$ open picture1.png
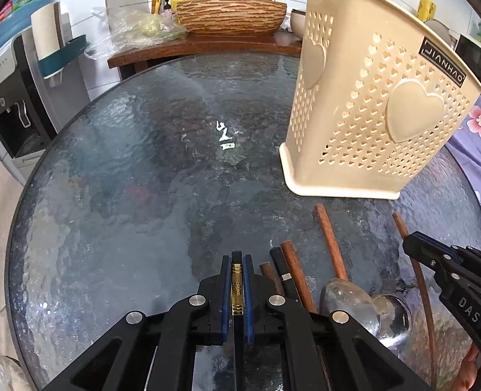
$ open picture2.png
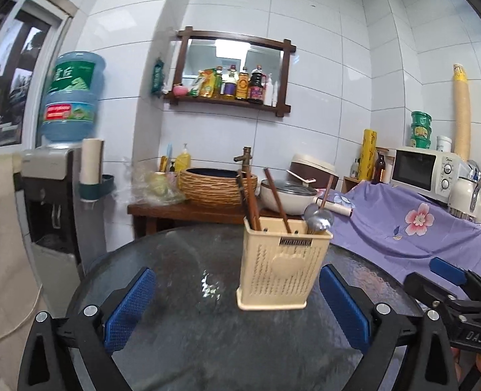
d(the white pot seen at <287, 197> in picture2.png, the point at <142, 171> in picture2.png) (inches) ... 25.9
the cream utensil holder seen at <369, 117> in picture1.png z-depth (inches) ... 3.9
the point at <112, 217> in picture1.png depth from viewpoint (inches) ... 5.7
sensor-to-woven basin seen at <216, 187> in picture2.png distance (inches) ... 33.6
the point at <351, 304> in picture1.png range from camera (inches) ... 4.1
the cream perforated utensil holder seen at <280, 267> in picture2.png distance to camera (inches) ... 12.2
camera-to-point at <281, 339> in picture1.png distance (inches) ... 2.4
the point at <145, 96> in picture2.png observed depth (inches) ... 32.7
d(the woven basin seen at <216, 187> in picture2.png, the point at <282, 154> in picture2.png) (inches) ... 24.4
